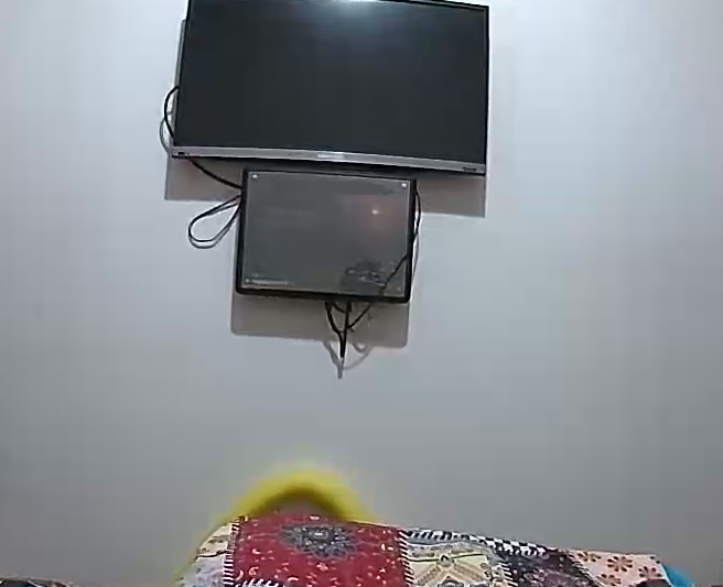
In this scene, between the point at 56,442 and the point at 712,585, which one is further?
the point at 712,585

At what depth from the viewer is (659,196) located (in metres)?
1.653

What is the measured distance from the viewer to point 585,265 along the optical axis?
64.39 inches

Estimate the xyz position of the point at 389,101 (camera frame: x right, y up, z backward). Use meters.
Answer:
(0.067, 0.450, -1.545)

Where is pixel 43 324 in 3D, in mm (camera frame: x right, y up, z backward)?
(-777, -57, -1537)

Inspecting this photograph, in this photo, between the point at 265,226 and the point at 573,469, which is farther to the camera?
the point at 573,469

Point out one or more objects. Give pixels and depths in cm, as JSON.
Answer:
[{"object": "television", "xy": [332, 83], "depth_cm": 153.7}]

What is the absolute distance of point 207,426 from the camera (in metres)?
1.569

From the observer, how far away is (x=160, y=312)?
156.3 centimetres

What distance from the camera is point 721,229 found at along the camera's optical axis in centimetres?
166.6

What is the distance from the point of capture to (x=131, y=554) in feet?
5.084

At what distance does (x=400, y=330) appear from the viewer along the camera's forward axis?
5.260ft

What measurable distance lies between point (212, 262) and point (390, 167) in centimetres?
47.0

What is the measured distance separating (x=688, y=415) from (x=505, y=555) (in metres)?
0.996

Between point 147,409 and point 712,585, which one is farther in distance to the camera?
point 712,585

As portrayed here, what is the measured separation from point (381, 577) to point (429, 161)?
992 millimetres

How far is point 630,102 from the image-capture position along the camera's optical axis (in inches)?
65.03

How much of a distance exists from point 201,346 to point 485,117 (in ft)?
2.836
